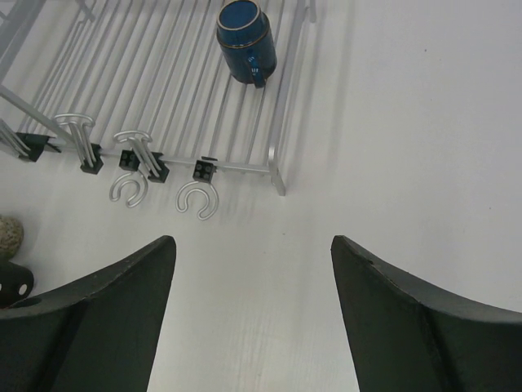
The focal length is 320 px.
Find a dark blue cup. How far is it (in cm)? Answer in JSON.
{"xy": [243, 33], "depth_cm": 35.2}
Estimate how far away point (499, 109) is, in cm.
39.9
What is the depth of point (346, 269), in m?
0.12
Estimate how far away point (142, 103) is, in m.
0.50
